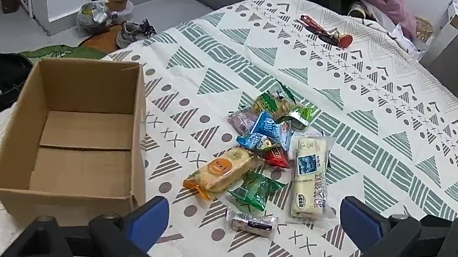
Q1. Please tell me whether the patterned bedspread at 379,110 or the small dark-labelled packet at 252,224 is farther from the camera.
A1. the patterned bedspread

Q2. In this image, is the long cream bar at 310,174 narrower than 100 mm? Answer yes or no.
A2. yes

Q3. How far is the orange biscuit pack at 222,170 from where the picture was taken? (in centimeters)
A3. 36.6 cm

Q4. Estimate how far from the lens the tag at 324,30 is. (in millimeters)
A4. 747 mm

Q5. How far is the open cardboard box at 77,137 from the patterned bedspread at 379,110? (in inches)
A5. 21.6 in

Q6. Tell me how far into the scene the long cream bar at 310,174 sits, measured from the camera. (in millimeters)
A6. 377 mm

